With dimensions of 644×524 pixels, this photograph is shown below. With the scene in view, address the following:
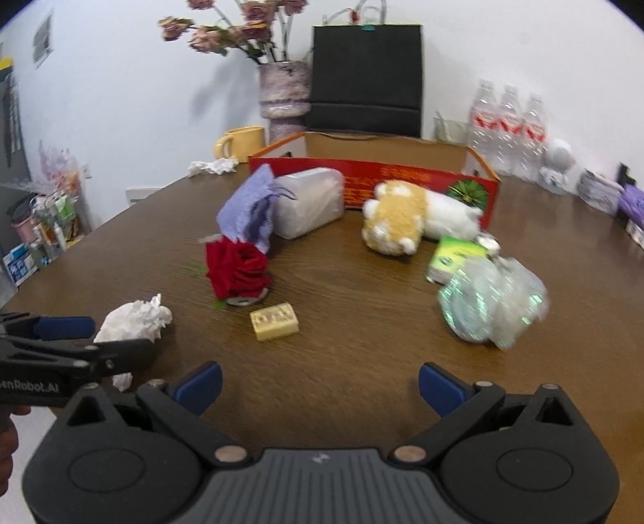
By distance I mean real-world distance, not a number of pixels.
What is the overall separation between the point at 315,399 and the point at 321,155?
1.665 ft

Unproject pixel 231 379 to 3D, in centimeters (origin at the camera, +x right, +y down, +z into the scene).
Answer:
(-6.0, 7.5, 18.3)

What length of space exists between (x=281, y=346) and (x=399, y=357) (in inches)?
3.24

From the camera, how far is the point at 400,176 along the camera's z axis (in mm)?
349

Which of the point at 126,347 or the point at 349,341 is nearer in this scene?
the point at 126,347

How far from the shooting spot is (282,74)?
61.6cm

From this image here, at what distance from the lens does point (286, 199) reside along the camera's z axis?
31.1 cm

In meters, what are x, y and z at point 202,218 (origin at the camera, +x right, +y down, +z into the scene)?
(-0.168, -0.063, 0.405)

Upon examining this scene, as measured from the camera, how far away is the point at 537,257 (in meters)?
0.30

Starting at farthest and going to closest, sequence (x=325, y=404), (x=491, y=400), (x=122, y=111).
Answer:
(x=122, y=111), (x=325, y=404), (x=491, y=400)

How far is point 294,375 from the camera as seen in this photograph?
0.607 ft

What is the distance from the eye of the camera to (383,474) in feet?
0.15

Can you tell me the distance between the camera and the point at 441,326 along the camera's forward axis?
217 millimetres

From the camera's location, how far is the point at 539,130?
0.52 metres

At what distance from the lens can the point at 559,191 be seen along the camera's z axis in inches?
21.72

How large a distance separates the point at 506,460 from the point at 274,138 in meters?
0.78

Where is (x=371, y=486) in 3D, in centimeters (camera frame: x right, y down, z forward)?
(0.9, 3.9, 4.3)

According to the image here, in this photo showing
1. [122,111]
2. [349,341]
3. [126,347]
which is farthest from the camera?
[122,111]

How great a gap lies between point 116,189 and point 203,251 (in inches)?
51.09

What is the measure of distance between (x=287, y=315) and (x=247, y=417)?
79 millimetres

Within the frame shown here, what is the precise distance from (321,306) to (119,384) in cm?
16.6

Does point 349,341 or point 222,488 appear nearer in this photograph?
point 222,488
